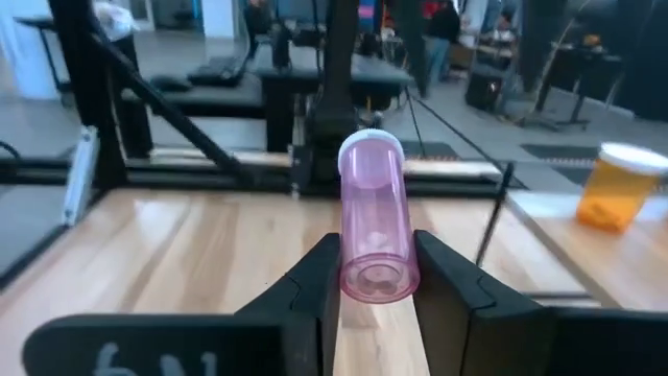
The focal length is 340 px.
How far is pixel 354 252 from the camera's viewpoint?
0.095m

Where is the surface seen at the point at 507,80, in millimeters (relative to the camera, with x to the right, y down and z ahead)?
(2185, -1404, 4348)

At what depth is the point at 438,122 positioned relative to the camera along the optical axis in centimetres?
396.5

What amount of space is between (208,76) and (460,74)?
463.0 centimetres

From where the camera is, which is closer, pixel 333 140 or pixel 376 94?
pixel 333 140

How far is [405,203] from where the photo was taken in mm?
111

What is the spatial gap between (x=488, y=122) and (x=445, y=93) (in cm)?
113.9

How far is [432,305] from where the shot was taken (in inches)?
3.23

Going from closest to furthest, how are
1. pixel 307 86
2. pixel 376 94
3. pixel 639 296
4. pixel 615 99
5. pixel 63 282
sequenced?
1. pixel 639 296
2. pixel 63 282
3. pixel 307 86
4. pixel 376 94
5. pixel 615 99

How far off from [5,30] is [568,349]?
460.9cm

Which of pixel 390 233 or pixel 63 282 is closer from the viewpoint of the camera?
pixel 390 233

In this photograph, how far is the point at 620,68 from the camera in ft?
14.091

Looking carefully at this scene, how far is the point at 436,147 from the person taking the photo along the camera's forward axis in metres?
3.223

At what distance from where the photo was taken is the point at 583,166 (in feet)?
10.390

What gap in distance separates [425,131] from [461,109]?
1318mm

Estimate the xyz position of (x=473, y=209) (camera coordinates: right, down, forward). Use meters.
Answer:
(0.242, 0.036, 0.608)

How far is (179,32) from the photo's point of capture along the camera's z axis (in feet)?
15.443

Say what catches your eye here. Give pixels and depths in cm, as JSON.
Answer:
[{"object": "pink bottle", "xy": [373, 226], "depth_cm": 10.0}]
